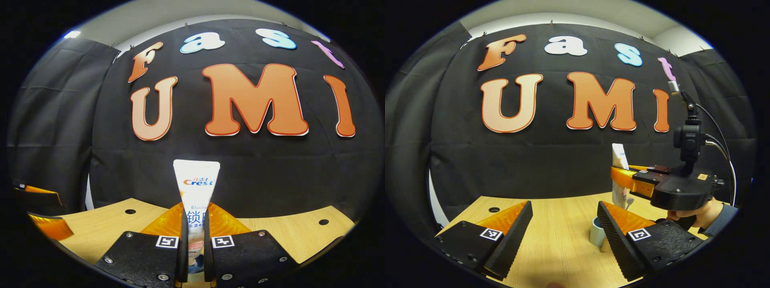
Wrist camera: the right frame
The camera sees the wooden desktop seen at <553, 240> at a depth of 30.7 cm.
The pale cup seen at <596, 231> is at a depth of 28.6 cm.
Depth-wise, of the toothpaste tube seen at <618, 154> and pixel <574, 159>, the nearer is the toothpaste tube seen at <618, 154>.
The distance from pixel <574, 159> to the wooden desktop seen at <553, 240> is 42.6 cm.
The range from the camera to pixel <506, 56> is 45.0 cm.
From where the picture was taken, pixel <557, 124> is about 57.8 cm away.
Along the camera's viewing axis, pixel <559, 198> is 63.6 cm out.
